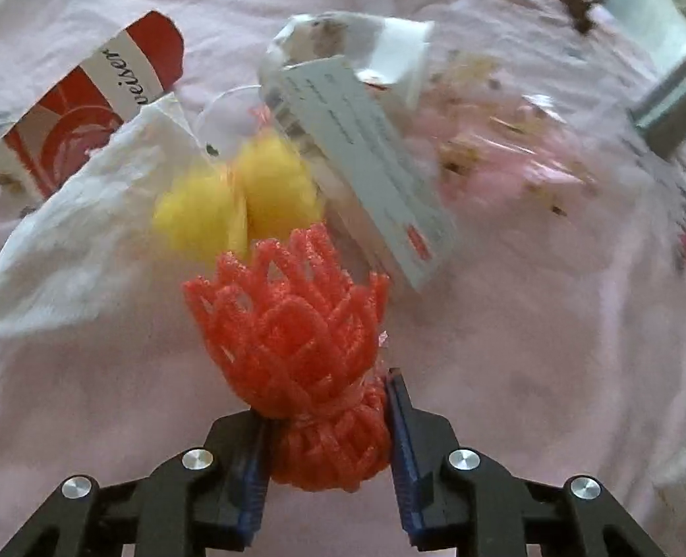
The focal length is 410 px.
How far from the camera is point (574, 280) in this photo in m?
0.213

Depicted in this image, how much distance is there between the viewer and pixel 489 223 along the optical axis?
0.683 feet

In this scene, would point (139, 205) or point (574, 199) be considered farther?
point (574, 199)

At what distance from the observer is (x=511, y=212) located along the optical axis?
216 mm

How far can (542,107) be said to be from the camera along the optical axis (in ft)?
0.674

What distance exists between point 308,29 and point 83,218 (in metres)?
0.147

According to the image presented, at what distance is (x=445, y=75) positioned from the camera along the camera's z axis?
0.604ft

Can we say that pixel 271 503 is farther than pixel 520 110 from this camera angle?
No

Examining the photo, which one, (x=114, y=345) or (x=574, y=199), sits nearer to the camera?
(x=114, y=345)

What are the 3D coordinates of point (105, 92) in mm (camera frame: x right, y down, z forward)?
(-108, -86, 148)

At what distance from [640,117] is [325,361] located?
46.4 cm

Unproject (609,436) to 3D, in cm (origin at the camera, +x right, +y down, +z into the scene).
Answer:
(15.0, 8.8, 17.9)

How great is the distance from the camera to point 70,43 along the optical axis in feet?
0.598

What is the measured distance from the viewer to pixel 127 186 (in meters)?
0.129

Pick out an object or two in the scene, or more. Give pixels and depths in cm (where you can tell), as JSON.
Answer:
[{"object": "white box", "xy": [370, 168], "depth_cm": 15.3}, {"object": "orange foam fruit net", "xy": [292, 334]}, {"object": "crumpled paper cup", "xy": [365, 37], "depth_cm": 18.6}, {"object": "red-and-white carton", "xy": [88, 103], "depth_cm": 14.2}, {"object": "clear wrapper", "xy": [502, 156]}, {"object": "white paper napkin", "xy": [81, 235], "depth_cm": 12.0}]

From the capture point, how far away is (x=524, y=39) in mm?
326

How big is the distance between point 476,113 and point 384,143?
0.064 metres

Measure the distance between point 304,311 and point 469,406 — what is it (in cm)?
11.8
